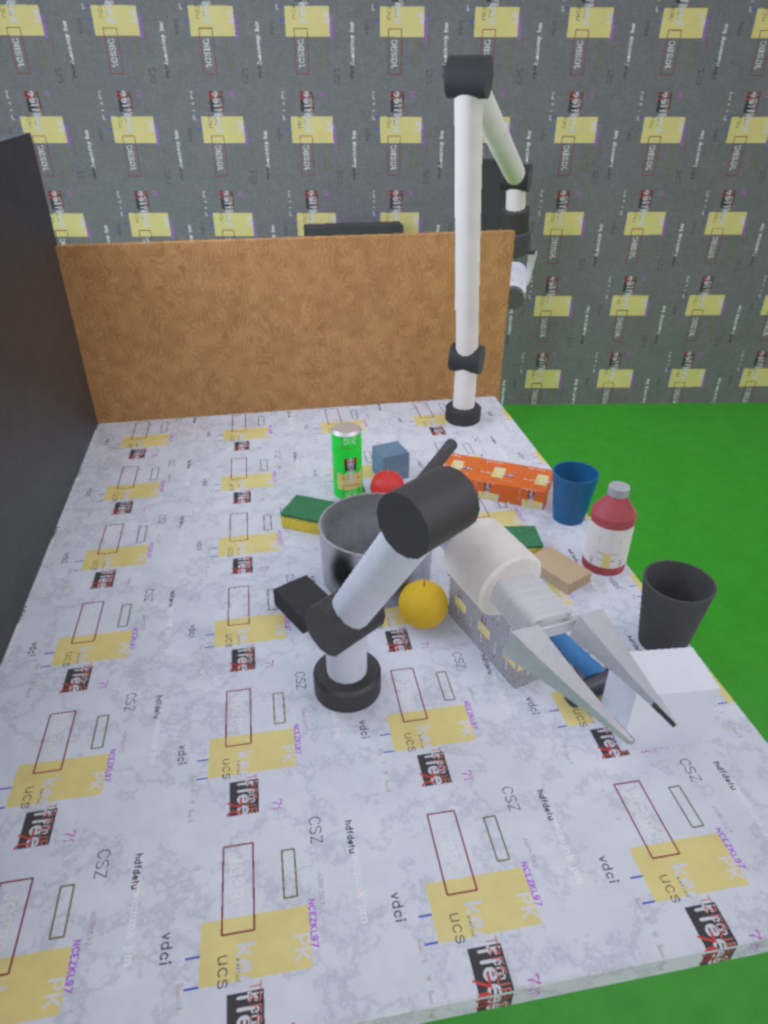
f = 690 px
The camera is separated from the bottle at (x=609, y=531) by 1.016 m.
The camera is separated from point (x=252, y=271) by 1.400 m.
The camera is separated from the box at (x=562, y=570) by 1.036 m.
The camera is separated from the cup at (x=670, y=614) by 0.863 m.
